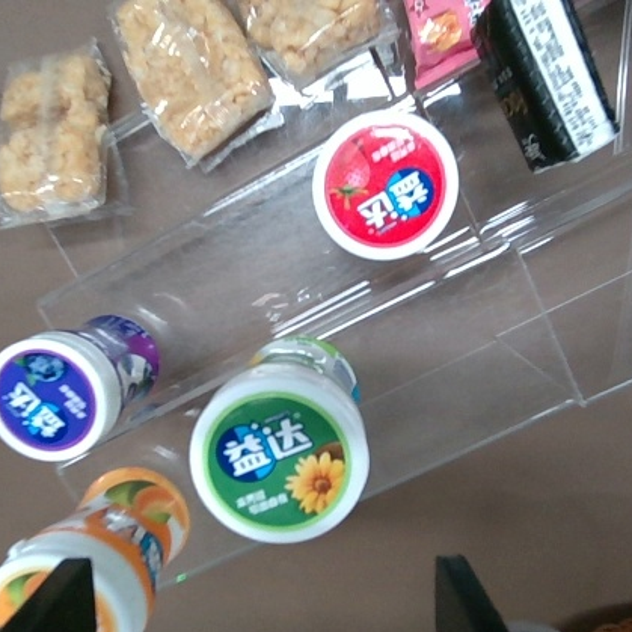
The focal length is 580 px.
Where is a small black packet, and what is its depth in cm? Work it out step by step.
Location: (530, 41)
Endpoints: (497, 94), (592, 58)
Span in the image = √((592 - 497)² + (94 - 58)²) = 102 px
Actual span ≈ 4.2 cm
Distance from the camera = focal length · actual span / span in the image = 580 · 4.2 / 102 = 23.9 cm
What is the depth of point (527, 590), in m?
0.43
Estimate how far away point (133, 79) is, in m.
0.35
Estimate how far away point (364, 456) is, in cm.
18.0
